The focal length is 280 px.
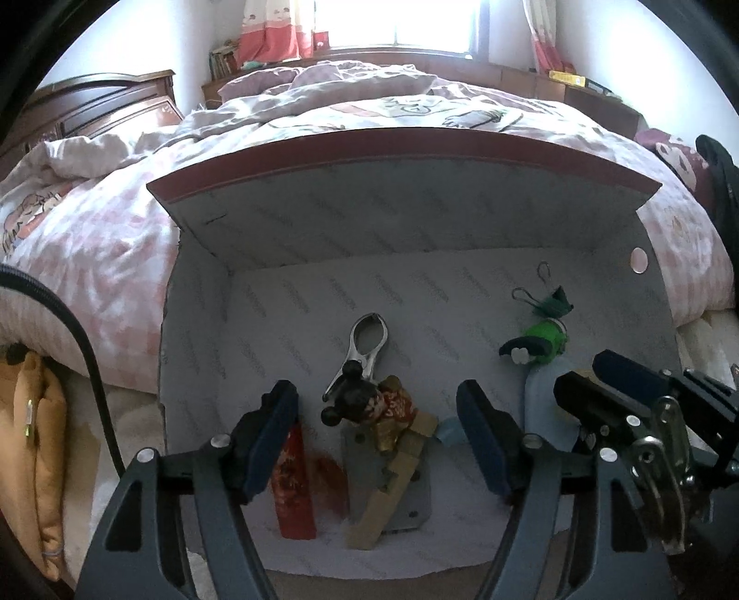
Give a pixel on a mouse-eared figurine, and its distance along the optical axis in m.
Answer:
[365,404], 0.112 m

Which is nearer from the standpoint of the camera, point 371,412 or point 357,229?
point 371,412

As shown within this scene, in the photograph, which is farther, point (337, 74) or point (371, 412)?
point (337, 74)

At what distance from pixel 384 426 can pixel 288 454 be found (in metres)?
0.053

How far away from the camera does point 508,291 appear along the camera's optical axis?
16.3cm

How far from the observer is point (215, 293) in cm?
14.9

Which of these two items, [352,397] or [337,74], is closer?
[352,397]

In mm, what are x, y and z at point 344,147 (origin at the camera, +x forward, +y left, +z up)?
(92, 11, 60)

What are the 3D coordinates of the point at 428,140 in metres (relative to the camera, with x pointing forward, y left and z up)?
(0.092, -0.020, 0.064)

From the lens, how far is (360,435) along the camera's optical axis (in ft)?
0.432

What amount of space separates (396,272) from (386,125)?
0.172 meters

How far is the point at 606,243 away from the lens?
15.7 cm

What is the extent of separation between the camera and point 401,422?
11.9 centimetres

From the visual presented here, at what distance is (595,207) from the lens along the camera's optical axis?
0.125 meters

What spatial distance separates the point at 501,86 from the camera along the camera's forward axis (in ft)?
4.987

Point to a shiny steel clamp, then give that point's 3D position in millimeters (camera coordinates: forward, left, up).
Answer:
(363, 346), at (152, 6, -20)

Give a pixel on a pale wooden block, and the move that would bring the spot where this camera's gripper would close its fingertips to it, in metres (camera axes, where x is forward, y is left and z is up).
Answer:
(393,489), offset (-0.020, -0.008, -0.048)

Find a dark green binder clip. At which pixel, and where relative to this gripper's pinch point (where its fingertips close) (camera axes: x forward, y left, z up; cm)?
(557, 300), offset (0.4, -10.2, 4.0)

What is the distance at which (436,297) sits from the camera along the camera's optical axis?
16.2 cm

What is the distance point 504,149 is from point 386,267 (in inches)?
3.79

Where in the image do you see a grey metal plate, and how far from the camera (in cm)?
(414, 503), 11.9 cm

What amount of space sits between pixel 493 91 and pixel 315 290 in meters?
1.099

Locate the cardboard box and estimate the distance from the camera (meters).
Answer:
[416,217], 0.140 meters
